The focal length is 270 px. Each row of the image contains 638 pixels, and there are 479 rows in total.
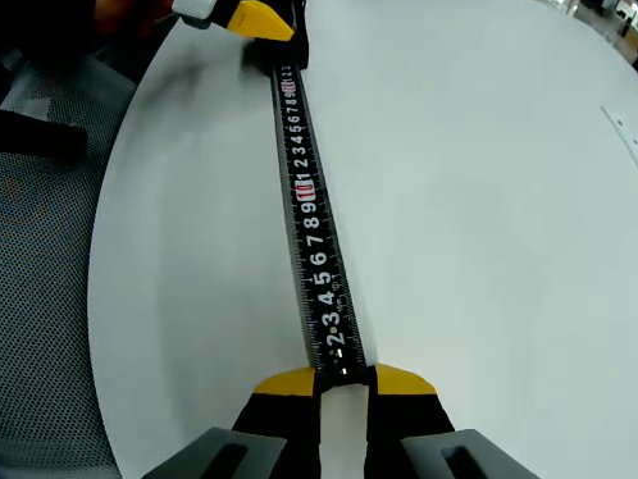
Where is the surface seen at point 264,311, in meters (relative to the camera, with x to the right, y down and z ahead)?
(-0.030, 0.039, 0.142)

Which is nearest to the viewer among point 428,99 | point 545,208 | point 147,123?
point 545,208

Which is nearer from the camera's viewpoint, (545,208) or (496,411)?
(496,411)

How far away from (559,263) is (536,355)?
0.063 meters

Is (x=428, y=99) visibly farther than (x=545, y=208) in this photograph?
Yes

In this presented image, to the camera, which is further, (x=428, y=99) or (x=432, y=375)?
(x=428, y=99)

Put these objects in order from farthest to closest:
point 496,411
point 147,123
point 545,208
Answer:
point 147,123 → point 545,208 → point 496,411

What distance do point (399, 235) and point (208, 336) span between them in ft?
0.406

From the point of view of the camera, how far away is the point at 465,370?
0.118 metres

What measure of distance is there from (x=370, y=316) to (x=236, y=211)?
0.101m

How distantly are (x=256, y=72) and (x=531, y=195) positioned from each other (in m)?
0.248

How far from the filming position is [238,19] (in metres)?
0.138

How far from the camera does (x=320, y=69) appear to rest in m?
0.200

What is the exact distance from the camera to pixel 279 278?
0.147m

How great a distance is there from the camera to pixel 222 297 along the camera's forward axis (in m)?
0.147

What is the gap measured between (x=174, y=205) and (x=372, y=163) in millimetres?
138

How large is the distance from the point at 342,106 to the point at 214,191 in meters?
0.109

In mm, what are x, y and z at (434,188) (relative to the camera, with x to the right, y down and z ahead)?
(70, -31, 152)

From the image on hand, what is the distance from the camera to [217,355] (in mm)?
137

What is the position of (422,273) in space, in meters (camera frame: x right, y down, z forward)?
(0.055, 0.019, 0.138)

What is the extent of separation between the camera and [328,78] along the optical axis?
0.194m

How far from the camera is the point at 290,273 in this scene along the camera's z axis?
147 mm

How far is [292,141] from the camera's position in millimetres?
152
